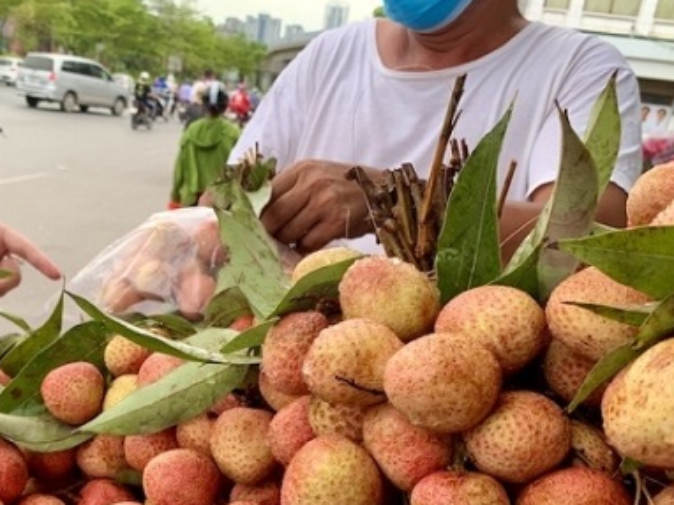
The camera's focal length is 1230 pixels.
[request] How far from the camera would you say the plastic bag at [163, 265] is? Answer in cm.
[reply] 137.6cm
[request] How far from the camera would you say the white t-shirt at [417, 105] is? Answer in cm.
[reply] 143.0cm
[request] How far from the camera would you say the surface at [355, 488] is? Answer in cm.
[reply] 84.4cm
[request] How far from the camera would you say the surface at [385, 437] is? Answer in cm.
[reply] 84.9cm
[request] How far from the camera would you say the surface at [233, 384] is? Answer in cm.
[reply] 96.6cm
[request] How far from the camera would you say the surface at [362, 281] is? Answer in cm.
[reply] 86.9cm
